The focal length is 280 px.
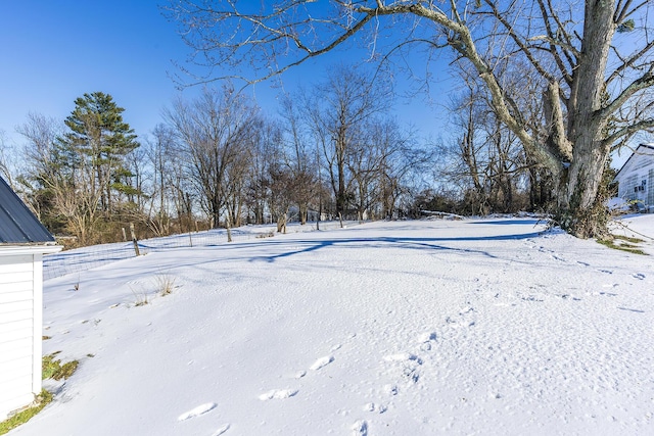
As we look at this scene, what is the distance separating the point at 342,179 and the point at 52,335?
20.4 m

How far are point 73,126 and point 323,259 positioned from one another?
1053 inches

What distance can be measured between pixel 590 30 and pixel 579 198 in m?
3.16

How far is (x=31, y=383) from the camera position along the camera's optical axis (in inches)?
94.8

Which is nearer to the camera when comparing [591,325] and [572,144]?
[591,325]

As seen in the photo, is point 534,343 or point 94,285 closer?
point 534,343

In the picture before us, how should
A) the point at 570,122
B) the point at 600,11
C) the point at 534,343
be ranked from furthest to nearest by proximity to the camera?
the point at 570,122 → the point at 600,11 → the point at 534,343

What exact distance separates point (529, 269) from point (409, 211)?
18782 millimetres

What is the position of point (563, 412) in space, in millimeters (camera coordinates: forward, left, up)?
(1425, -1199, -984)

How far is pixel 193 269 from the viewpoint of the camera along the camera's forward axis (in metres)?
5.55

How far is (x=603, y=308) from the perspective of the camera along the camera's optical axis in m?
2.49

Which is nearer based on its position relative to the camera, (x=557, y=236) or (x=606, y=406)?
(x=606, y=406)

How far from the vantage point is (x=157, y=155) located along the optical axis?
26812 mm

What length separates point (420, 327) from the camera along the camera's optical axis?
96.7 inches

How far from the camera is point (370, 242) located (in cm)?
691

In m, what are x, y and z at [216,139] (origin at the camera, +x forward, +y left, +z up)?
(23.98, 9.46, 6.71)

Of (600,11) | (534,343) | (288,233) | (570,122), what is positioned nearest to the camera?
(534,343)

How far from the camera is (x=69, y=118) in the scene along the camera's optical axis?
22109 mm

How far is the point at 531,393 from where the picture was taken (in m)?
1.57

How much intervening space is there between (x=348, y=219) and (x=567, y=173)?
59.2 ft

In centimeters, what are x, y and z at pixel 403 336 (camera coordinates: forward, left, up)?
(234, -63, -99)

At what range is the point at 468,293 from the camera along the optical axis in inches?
121

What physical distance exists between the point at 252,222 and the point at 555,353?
3138cm
